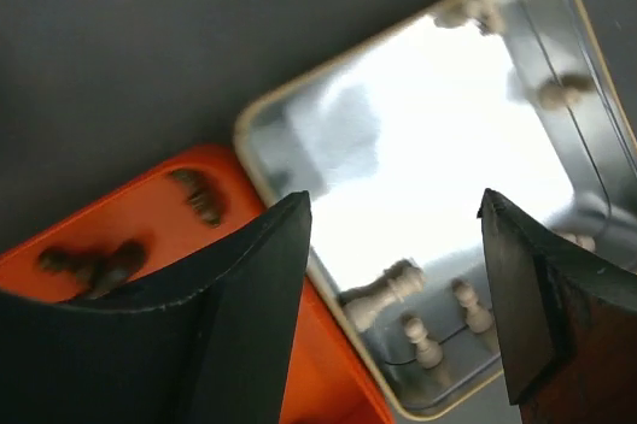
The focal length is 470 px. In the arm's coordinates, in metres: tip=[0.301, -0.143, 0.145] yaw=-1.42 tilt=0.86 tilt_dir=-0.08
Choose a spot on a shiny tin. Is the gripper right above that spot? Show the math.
Shiny tin: at (445, 130)
Spot straight below the gripper: (342, 169)
Error right in the image ≈ 0.062 m
Error up in the image ≈ 0.022 m
Image right, in the arm's axes = (cos(yaw), sin(yaw)) = (cos(-1.42), sin(-1.42)) = (0.150, -0.989)
Image up, in the arm's axes = (-sin(yaw), cos(yaw)) = (0.989, 0.150)
Move = error right × image right + error up × image up = 0.062 × (0.150, -0.989) + 0.022 × (0.989, 0.150) = (0.031, -0.058) m
Target = tip + move = (0.301, -0.143) + (0.031, -0.058) = (0.332, -0.201) m
Distance to move = √(0.031² + (-0.058)²) = 0.066 m
Lined up (within 0.02 m)? 0.066 ≥ 0.02, so no
